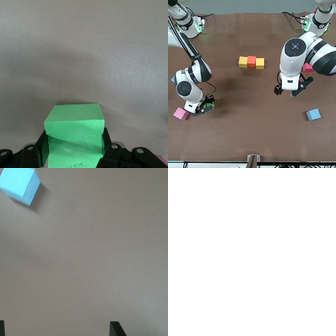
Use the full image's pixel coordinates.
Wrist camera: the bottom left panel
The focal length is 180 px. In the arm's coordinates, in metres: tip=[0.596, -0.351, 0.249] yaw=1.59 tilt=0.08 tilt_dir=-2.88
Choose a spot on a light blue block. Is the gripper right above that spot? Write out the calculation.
Light blue block: at (18, 181)
Going straight down, the gripper lands at: (66, 289)
Offset right in the picture ≈ -0.088 m
Offset up in the picture ≈ 0.227 m
Picture right, in the arm's axes = (cos(yaw), sin(yaw)) = (cos(1.59), sin(1.59)) = (-0.019, 1.000)
Picture up, in the arm's axes = (-sin(yaw), cos(yaw)) = (-1.000, -0.019)
Move = offset right · picture right + offset up · picture up = -0.088 · (-0.019, 1.000) + 0.227 · (-1.000, -0.019) = (-0.225, -0.092) m
Target = tip + move = (0.596, -0.351) + (-0.225, -0.092) = (0.371, -0.443) m
Distance to move = √((-0.225)² + (-0.092)²) = 0.243 m
Lined up (within 0.02 m)? 0.243 ≥ 0.02, so no
